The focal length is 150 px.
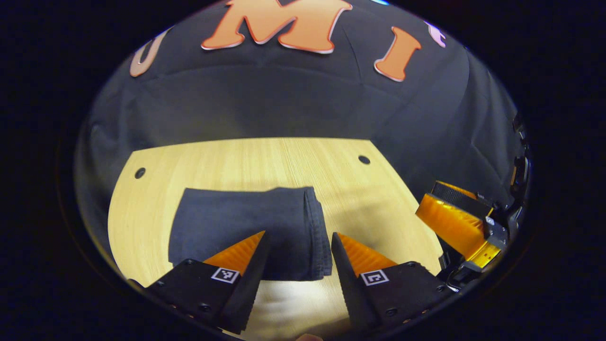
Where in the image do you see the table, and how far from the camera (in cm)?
(227,161), 42.0 cm

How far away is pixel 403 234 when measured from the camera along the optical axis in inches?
13.29

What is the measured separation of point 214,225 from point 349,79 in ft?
1.91

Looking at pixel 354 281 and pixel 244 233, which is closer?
pixel 354 281

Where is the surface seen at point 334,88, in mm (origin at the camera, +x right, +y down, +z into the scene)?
(105, -308, 407)

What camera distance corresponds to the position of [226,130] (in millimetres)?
459

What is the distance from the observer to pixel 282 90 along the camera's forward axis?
1.267ft

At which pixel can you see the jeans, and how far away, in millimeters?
[246, 232], 261 millimeters

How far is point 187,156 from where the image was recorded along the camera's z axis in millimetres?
399

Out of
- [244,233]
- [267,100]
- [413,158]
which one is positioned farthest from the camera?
[413,158]

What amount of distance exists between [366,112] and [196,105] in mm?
578

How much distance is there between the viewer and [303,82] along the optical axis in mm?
374

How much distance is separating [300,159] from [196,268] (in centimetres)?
44.8

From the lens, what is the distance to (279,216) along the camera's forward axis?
0.30 meters

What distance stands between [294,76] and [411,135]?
52.5 centimetres

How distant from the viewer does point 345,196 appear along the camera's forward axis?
411 mm

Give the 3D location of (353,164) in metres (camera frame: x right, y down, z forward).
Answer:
(0.187, -0.037, 0.524)

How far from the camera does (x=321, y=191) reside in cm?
41.0

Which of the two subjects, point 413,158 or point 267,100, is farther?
point 413,158
